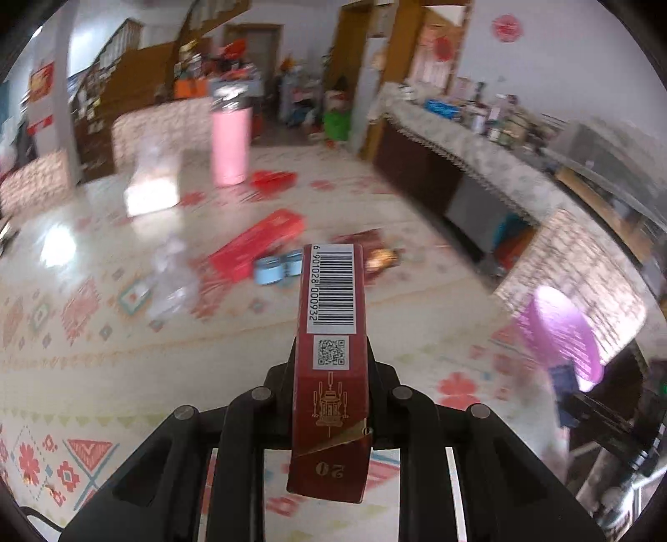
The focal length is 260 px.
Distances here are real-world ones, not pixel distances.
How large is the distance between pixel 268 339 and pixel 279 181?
1.016 feet

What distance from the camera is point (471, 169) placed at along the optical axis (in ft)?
3.243

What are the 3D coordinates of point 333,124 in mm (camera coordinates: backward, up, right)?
(-2657, 1817, 19)

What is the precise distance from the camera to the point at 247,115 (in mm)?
359

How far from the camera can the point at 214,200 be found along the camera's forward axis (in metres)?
0.392

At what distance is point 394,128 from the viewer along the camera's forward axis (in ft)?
4.565

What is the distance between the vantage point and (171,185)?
0.337m

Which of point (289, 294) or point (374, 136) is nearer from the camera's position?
point (289, 294)

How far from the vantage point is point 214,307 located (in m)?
0.253

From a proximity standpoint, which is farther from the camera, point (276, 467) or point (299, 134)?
point (299, 134)

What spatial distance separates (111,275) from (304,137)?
3276 millimetres

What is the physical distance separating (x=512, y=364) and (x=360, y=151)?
290.8cm

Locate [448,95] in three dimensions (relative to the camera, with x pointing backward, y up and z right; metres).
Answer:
(-1.432, 1.384, 0.886)

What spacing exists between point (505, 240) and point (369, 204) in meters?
1.138

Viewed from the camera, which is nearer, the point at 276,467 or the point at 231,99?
the point at 276,467

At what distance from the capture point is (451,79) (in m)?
1.348

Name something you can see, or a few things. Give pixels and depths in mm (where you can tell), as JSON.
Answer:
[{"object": "crumpled clear plastic bag", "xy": [171, 275]}, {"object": "dark red carton", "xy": [332, 367], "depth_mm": 73}, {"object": "long red box", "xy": [259, 244], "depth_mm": 295}, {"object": "patterned desk", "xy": [104, 355]}, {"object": "dark snack bag", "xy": [375, 252], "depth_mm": 300}, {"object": "tall pink bottle", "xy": [229, 146], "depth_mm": 374}]

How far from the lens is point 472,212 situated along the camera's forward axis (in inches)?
63.32
